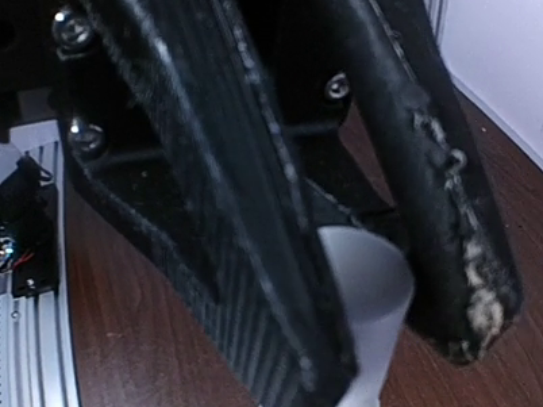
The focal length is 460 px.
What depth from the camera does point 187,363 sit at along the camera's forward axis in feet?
1.531

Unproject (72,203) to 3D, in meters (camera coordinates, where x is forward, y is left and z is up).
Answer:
(0.641, 0.297, 0.000)

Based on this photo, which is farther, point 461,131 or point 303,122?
point 303,122

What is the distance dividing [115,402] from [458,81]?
30.54 inches

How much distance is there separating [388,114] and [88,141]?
0.176 feet

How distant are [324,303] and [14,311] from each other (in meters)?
0.601

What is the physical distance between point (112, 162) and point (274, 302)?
54mm

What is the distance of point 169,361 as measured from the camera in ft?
1.536

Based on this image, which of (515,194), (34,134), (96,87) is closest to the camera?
(96,87)

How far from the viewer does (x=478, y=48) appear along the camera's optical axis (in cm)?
72.9

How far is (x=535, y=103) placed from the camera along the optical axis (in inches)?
25.21

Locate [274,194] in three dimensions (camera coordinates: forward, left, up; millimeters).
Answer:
(38, 0, 1)

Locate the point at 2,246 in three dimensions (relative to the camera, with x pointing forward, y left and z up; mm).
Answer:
(592, 396, -62)

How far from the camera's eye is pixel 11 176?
1.586 ft

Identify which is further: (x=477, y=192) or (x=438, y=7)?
(x=438, y=7)

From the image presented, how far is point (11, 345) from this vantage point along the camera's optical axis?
0.483 metres

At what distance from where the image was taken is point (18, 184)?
497 millimetres

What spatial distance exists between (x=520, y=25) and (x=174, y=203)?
2.403ft

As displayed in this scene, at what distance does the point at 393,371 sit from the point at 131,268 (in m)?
0.335

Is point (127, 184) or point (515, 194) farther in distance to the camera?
point (515, 194)

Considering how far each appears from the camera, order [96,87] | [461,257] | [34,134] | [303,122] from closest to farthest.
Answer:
1. [461,257]
2. [96,87]
3. [303,122]
4. [34,134]

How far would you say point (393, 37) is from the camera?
0.048 meters

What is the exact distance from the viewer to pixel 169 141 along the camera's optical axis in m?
0.045
